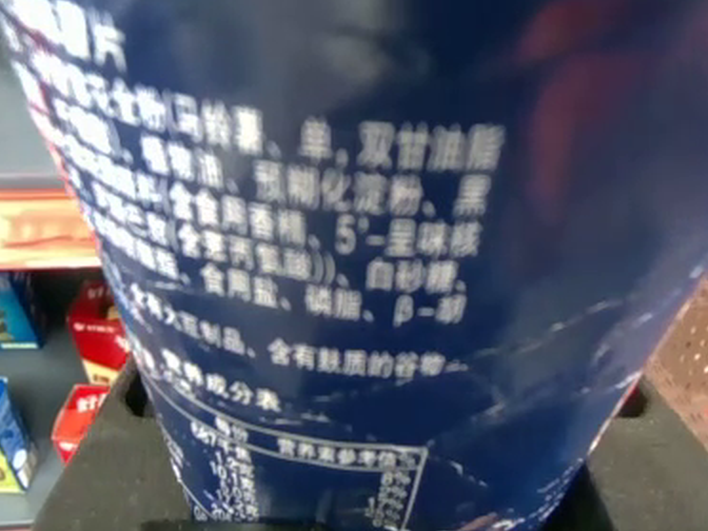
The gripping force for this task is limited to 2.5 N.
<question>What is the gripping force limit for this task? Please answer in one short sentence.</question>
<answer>The gripping force limit is 2.5 N.</answer>
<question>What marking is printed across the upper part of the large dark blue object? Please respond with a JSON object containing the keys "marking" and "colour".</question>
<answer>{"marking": "Chinese text", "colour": "white"}</answer>
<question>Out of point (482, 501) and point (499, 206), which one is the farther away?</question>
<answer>point (482, 501)</answer>
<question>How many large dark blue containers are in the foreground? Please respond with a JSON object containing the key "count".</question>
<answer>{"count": 1}</answer>
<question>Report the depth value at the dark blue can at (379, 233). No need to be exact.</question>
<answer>4 centimeters</answer>
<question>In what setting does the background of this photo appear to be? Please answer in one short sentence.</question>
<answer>The background shows shelving that holds colourful packaged goods.</answer>
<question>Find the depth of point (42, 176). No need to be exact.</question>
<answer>30 centimeters</answer>
